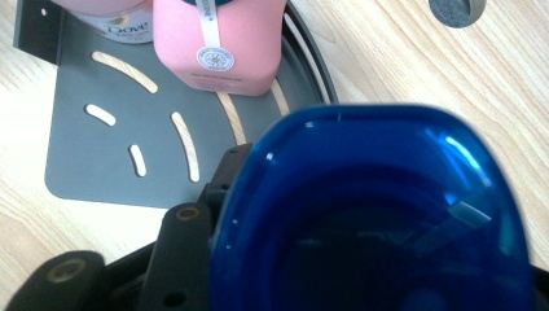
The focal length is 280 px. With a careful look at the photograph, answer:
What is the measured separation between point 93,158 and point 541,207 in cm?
36.8

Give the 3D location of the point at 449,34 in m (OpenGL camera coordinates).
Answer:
(0.145, 0.099, -0.230)

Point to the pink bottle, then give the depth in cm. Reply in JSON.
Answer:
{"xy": [216, 42], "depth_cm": 12.5}

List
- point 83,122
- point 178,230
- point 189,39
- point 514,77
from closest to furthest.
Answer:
point 178,230
point 189,39
point 83,122
point 514,77

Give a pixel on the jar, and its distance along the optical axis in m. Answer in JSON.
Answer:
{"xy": [110, 22], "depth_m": 0.174}

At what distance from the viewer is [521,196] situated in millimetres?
237

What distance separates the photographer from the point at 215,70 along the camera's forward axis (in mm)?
144

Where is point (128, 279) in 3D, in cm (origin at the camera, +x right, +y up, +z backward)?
(-3.5, -3.0, -6.8)

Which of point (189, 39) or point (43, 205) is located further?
point (43, 205)

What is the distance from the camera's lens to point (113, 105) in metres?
0.214

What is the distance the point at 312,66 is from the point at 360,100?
0.049 metres

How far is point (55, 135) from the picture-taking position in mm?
211

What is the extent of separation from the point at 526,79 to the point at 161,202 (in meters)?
0.316

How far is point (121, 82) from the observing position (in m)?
0.214

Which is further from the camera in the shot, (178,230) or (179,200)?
(179,200)

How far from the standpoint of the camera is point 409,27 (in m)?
0.228

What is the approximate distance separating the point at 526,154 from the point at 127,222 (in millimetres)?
332

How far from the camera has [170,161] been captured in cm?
21.7

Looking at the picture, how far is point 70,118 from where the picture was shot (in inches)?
8.33
